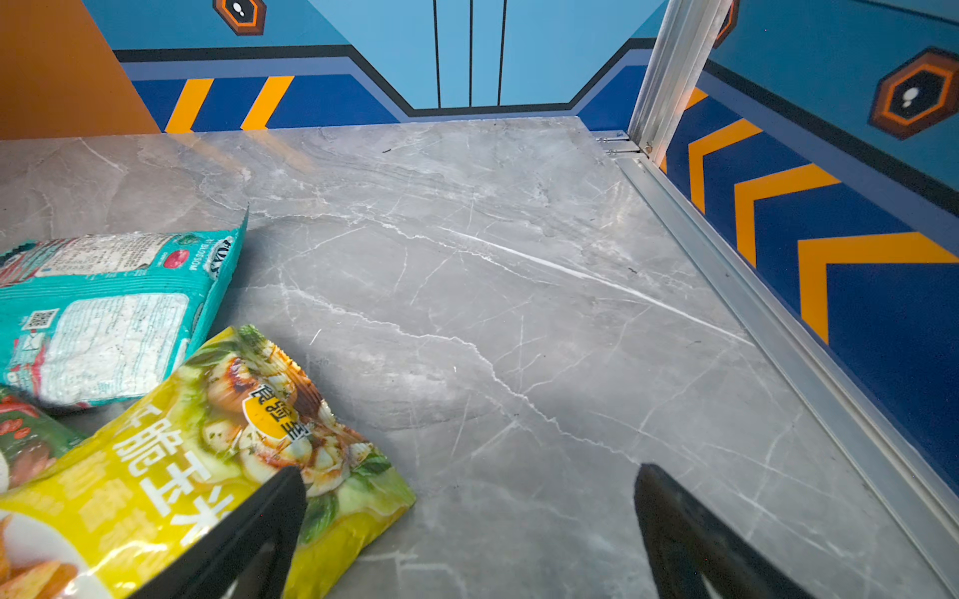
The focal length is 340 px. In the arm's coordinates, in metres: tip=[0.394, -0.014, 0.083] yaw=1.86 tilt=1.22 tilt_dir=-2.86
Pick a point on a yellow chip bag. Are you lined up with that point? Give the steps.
Yellow chip bag: pixel (111, 514)
Spot straight below the gripper: (463, 534)
Offset right in the image: about -0.115 m
Offset up in the image: about -0.002 m
Image right, in the arm's axes = (cos(yaw), sin(yaw)) = (cos(1.86), sin(1.86)) = (-0.285, 0.958)
Image up, in the arm's axes = (-sin(yaw), cos(yaw)) = (-0.958, -0.285)
Move = offset right * image right + offset up * image up = -0.115 * (-0.285, 0.958) + (-0.002) * (-0.958, -0.285) = (0.035, -0.110) m
Goal = tip + move = (0.394, -0.014) + (0.035, -0.110) = (0.429, -0.124) m
Length of the move = sqrt(0.035^2 + (-0.110)^2) = 0.115 m
Lined up (within 0.02 m)? 0.115 >= 0.02, so no
